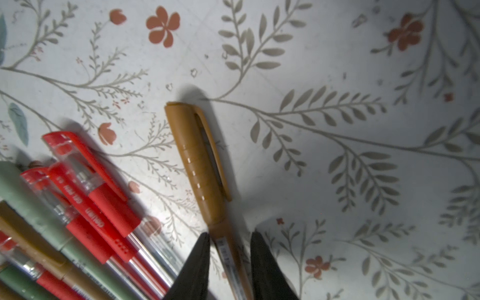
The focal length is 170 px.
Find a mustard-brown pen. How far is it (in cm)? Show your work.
Location: (199, 161)
Edges: (198, 205), (230, 194)
Size in pixels = sqrt((230 - 198)**2 + (205 - 194)**2) = 34 px
Actual size ~ 1.8 cm
Distance = focal length * actual size / size in pixels = 170 * 1.8 / 34 = 9.0 cm
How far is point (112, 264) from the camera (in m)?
0.100
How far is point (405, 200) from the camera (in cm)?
8.3
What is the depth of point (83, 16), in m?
0.083
